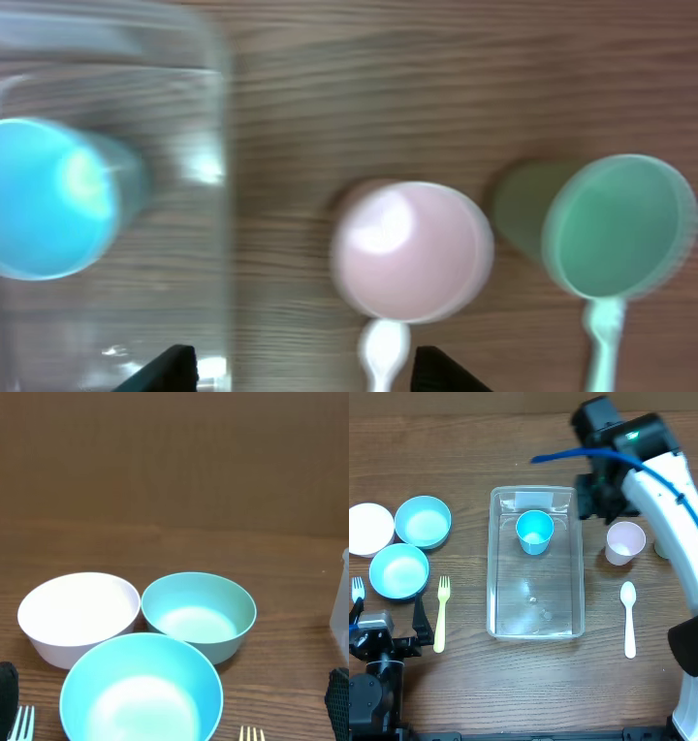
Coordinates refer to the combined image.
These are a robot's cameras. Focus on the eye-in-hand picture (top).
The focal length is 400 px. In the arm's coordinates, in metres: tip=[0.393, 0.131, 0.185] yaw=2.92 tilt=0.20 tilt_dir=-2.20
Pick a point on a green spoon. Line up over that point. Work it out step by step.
Green spoon: pixel (599, 360)
Spot straight below the gripper: (276, 205)
Error right in the picture ≈ 0.250 m
Error up in the picture ≈ -0.122 m
Picture right, in the arm's axes = (cos(yaw), sin(yaw)) = (cos(2.92), sin(2.92)) = (-0.976, 0.220)
Picture up, in the arm's axes = (-sin(yaw), cos(yaw)) = (-0.220, -0.976)
Move = error right · picture right + error up · picture up = 0.250 · (-0.976, 0.220) + (-0.122) · (-0.220, -0.976) = (-0.217, 0.174) m
Goal = tip + move = (0.393, 0.131) + (-0.217, 0.174) = (0.176, 0.305) m
Length of the move = √((-0.217)² + 0.174²) = 0.278 m
Already lined up (within 0.02 m)? 0.278 ≥ 0.02, so no
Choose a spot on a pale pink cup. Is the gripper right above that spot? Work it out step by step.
Pale pink cup: pixel (412, 252)
Spot straight below the gripper: (276, 205)
Error right in the picture ≈ 0.076 m
Error up in the picture ≈ -0.016 m
Picture right, in the arm's axes = (cos(yaw), sin(yaw)) = (cos(2.92), sin(2.92)) = (-0.976, 0.220)
Picture up, in the arm's axes = (-sin(yaw), cos(yaw)) = (-0.220, -0.976)
Move = error right · picture right + error up · picture up = 0.076 · (-0.976, 0.220) + (-0.016) · (-0.220, -0.976) = (-0.071, 0.032) m
Goal = tip + move = (0.393, 0.131) + (-0.071, 0.032) = (0.322, 0.163) m
Length of the move = √((-0.071)² + 0.032²) = 0.078 m
Lined up (within 0.02 m)? 0.078 ≥ 0.02, so no
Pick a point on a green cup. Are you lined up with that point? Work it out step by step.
Green cup: pixel (616, 226)
Spot straight below the gripper: (276, 205)
Error right in the picture ≈ 0.199 m
Error up in the picture ≈ -0.001 m
Picture right, in the arm's axes = (cos(yaw), sin(yaw)) = (cos(2.92), sin(2.92)) = (-0.976, 0.220)
Picture up, in the arm's axes = (-sin(yaw), cos(yaw)) = (-0.220, -0.976)
Move = error right · picture right + error up · picture up = 0.199 · (-0.976, 0.220) + (-0.001) · (-0.220, -0.976) = (-0.194, 0.045) m
Goal = tip + move = (0.393, 0.131) + (-0.194, 0.045) = (0.199, 0.176) m
Length of the move = √((-0.194)² + 0.045²) = 0.199 m
Lined up (within 0.02 m)? 0.199 ≥ 0.02, so no
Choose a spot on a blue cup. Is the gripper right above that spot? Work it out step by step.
Blue cup: pixel (28, 196)
Spot straight below the gripper: (276, 205)
Error right in the picture ≈ -0.139 m
Error up in the picture ≈ 0.016 m
Picture right, in the arm's axes = (cos(yaw), sin(yaw)) = (cos(2.92), sin(2.92)) = (-0.976, 0.220)
Picture up, in the arm's axes = (-sin(yaw), cos(yaw)) = (-0.220, -0.976)
Move = error right · picture right + error up · picture up = -0.139 · (-0.976, 0.220) + 0.016 · (-0.220, -0.976) = (0.132, -0.046) m
Goal = tip + move = (0.393, 0.131) + (0.132, -0.046) = (0.525, 0.085) m
Length of the move = √(0.132² + (-0.046)²) = 0.140 m
Lined up (within 0.02 m)? 0.140 ≥ 0.02, so no
